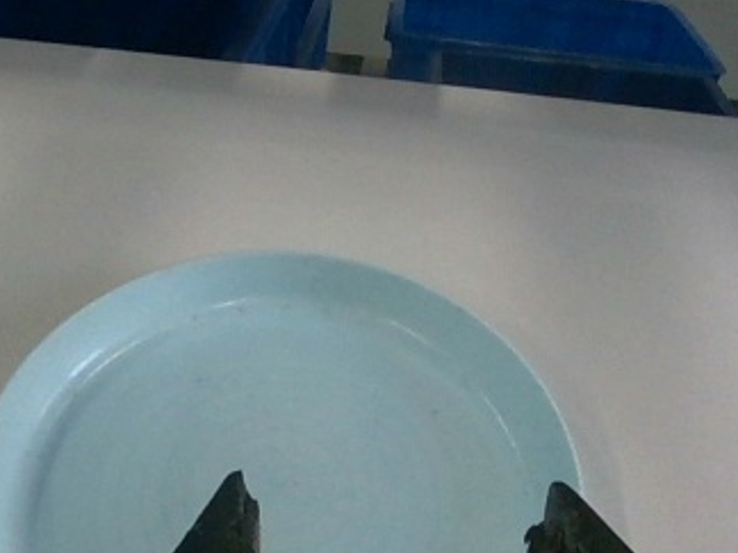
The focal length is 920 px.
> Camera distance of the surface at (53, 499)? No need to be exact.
0.27 meters
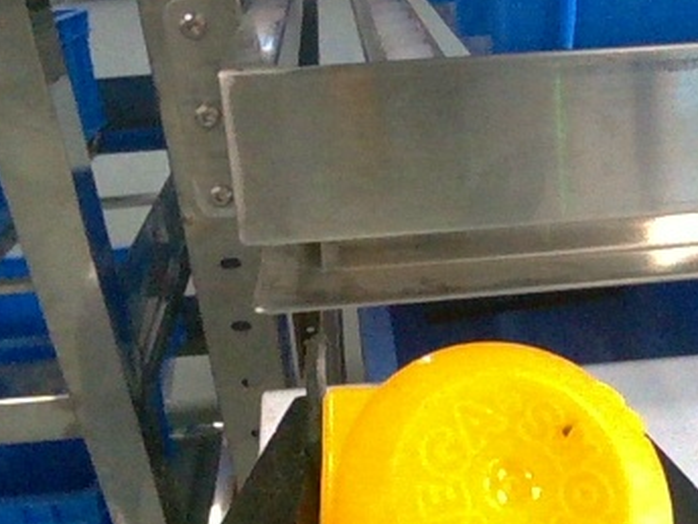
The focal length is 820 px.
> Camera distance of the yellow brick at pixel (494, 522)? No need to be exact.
0.07 meters
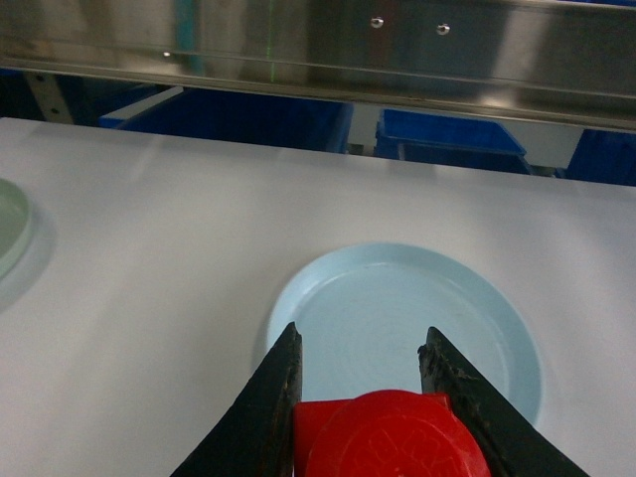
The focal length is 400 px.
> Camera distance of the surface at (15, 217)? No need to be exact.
0.34 meters
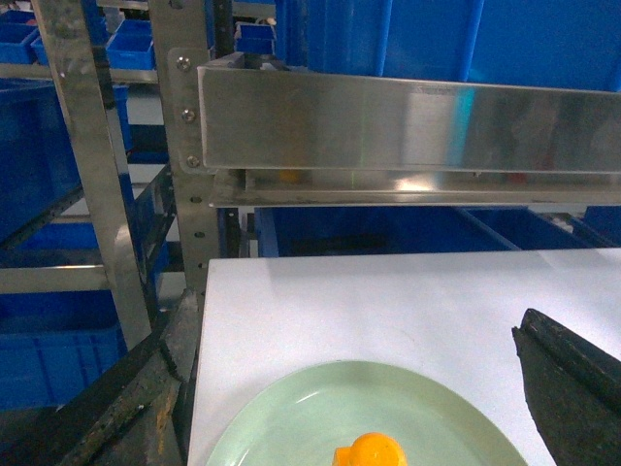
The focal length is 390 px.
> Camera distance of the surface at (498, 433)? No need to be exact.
0.23 meters
